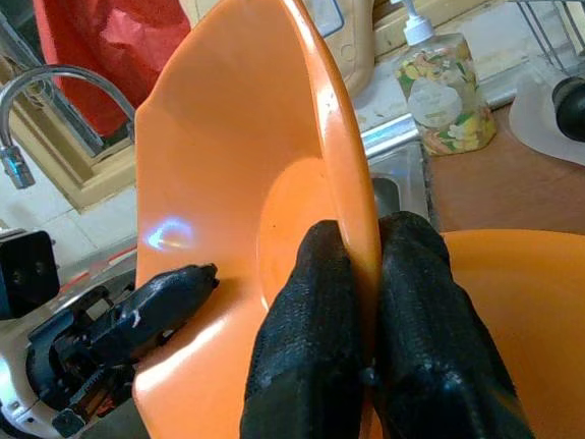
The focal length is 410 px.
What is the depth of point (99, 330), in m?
0.210
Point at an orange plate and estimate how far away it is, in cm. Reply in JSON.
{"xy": [249, 151], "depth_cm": 20.3}
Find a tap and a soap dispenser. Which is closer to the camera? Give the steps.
Tap: pixel (16, 169), depth ≈ 52.5 cm
Soap dispenser: pixel (434, 71), depth ≈ 42.2 cm
Depths: 42.2 < 52.5
Answer: soap dispenser
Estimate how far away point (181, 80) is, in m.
0.192
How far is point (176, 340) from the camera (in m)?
0.225
